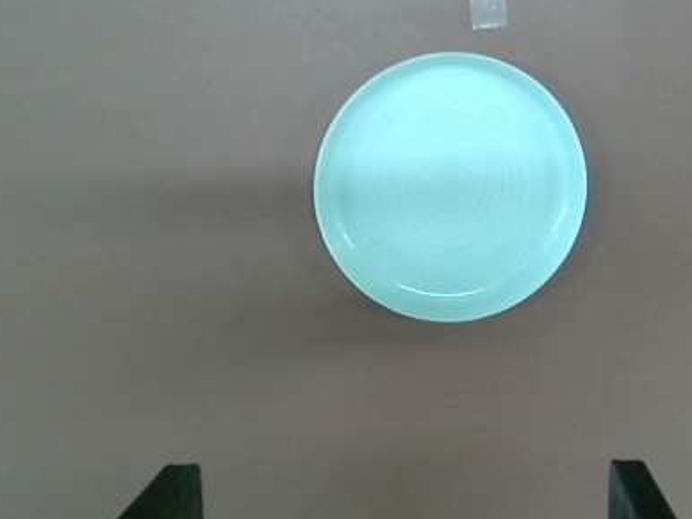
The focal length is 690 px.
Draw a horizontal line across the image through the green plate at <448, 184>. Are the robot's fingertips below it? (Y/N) Y
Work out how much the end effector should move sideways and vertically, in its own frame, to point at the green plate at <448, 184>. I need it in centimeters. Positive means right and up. (0.9, 5.6)
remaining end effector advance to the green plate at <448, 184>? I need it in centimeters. 32.6
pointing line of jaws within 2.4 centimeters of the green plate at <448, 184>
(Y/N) N
